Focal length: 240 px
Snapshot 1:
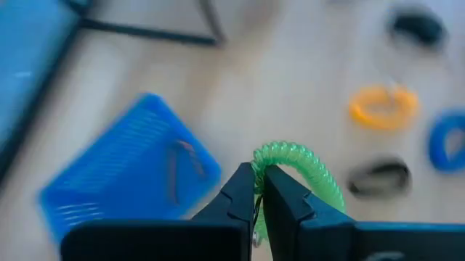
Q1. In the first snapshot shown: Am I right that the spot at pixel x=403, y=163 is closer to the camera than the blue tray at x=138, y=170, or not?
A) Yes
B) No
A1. A

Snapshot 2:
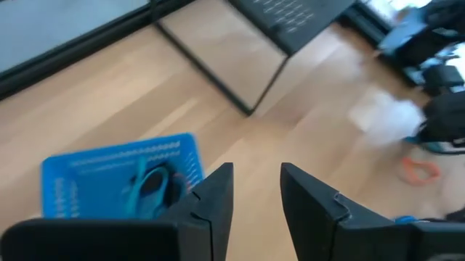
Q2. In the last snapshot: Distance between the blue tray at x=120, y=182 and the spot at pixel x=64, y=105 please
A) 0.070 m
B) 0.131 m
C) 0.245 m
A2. B

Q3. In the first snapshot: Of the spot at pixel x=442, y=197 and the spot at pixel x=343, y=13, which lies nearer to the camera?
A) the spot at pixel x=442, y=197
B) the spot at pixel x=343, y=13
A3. A

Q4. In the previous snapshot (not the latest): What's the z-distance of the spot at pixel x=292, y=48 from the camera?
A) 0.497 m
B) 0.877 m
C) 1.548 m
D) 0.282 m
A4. D

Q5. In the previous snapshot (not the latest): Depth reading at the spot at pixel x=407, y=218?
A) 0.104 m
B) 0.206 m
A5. B

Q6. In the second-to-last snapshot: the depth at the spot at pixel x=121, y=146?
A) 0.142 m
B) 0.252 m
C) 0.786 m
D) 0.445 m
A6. B

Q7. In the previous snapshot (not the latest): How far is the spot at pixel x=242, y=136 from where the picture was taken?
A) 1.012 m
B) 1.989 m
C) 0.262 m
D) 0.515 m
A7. C

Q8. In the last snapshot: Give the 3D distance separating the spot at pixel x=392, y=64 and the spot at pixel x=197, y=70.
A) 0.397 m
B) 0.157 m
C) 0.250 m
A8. A

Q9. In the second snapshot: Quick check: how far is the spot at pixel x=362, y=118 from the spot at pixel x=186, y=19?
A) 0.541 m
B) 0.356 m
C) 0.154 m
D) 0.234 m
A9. B

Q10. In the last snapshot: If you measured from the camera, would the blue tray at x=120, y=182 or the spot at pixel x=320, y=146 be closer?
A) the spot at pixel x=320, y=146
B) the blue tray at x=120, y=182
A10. B

